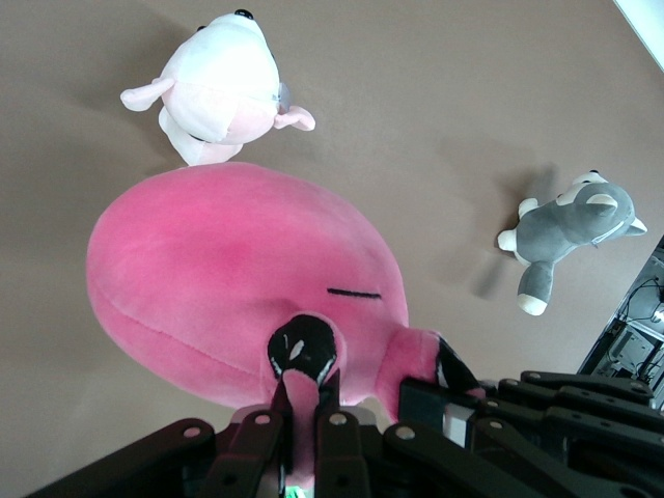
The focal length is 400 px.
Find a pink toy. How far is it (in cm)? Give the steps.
Location: (236, 275)
Opposite edges: (169, 380), (382, 239)
Apparent size = √((382 − 169)² + (380 − 239)²) = 255 px
True size ≈ 12.8 cm
Distance = focal length × true size / apparent size = 400 × 12.8 / 255 = 20.1 cm
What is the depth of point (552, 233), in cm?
67.3
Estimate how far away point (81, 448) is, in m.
0.544
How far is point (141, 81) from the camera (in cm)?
43.7
